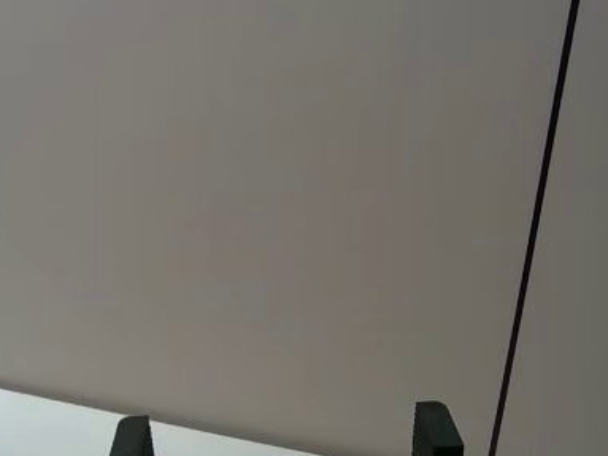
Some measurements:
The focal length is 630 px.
1. The spot at pixel 370,385 is how far from the camera? Answer in centimeters. Number only.
43.2
2. Under 20 cm from the camera, the spot at pixel 54,16? Answer yes or no.
no
3. Checking: how far is the spot at pixel 192,444 from my camera right now? Answer in centimeters. Number only.
46.2
4. Is the spot at pixel 48,172 or the spot at pixel 543,26 the nearer one?
spot at pixel 543,26
